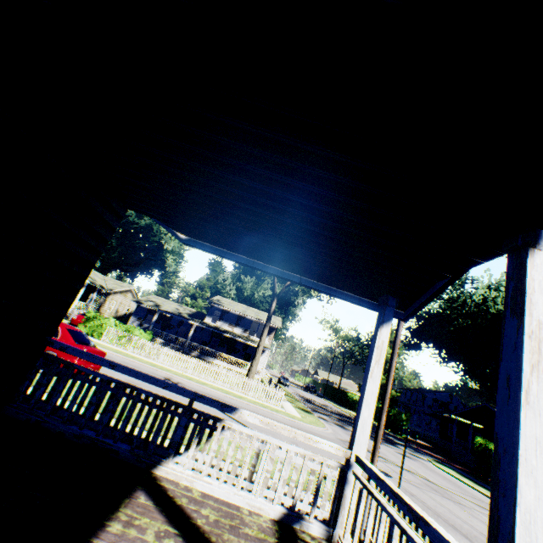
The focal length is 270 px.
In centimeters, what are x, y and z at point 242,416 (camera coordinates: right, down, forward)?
(-43, 210, 395)

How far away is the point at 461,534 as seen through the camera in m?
8.42

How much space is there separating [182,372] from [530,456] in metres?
21.1

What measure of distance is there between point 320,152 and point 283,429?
12.1 feet

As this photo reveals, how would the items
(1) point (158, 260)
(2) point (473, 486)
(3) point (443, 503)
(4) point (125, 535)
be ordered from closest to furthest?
1. (4) point (125, 535)
2. (3) point (443, 503)
3. (2) point (473, 486)
4. (1) point (158, 260)

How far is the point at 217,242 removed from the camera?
4969mm

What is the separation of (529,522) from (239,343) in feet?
127

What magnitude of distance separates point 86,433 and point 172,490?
147 cm

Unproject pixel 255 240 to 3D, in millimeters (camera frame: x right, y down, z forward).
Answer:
(-249, -492, 4312)

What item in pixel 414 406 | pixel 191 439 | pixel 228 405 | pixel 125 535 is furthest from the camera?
pixel 414 406

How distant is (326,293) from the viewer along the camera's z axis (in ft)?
16.9

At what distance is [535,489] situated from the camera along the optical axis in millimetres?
1647

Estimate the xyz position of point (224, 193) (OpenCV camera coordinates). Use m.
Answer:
(-0.57, -0.95, 3.30)

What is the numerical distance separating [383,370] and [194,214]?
56855 mm

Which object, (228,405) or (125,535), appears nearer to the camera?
(125,535)

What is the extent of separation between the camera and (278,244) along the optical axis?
13.7 feet

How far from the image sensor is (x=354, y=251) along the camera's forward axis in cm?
356

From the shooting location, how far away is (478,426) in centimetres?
3616

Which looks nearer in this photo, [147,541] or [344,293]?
[147,541]

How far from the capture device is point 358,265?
3891mm

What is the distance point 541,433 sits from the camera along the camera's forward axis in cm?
175

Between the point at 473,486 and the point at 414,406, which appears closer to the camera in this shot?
the point at 473,486

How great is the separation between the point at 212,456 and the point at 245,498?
9.73 feet
